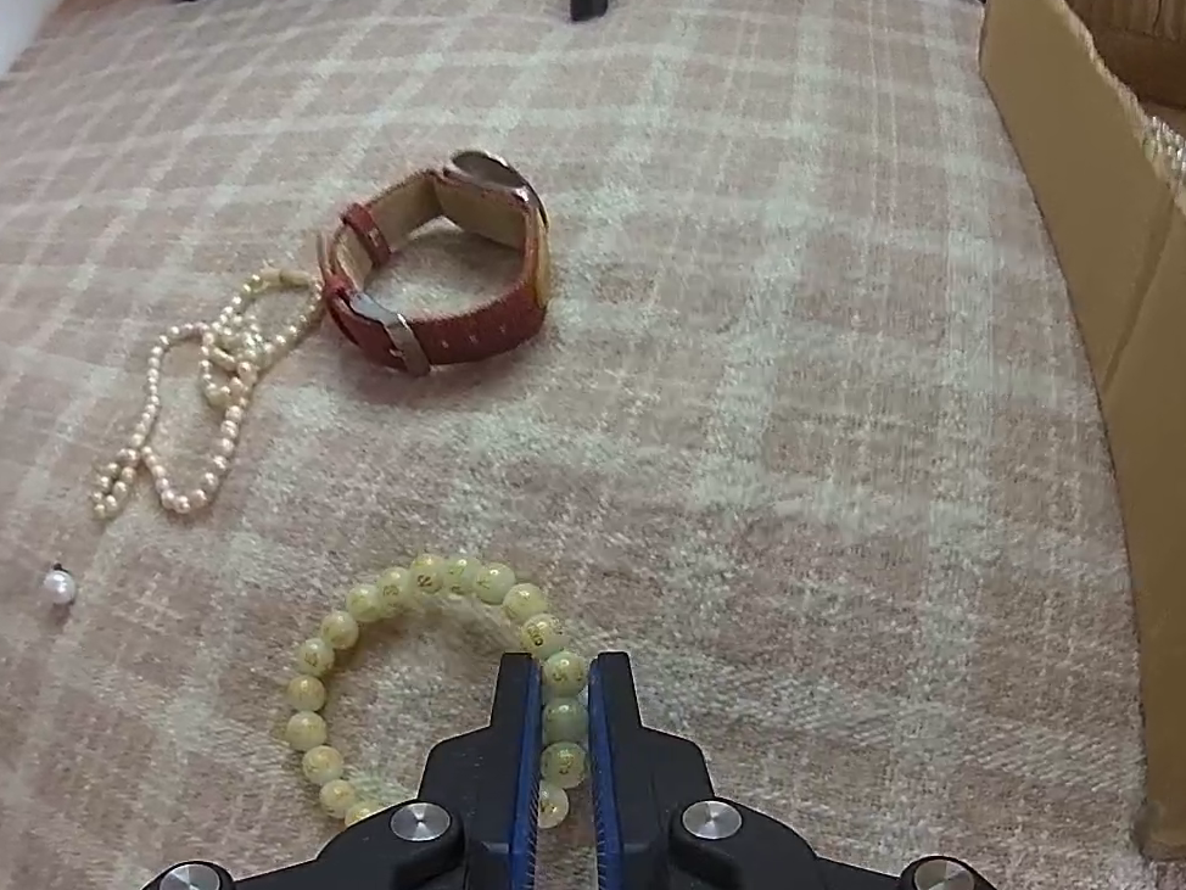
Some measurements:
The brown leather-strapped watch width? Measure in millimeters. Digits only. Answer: 55
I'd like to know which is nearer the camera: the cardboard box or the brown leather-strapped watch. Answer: cardboard box
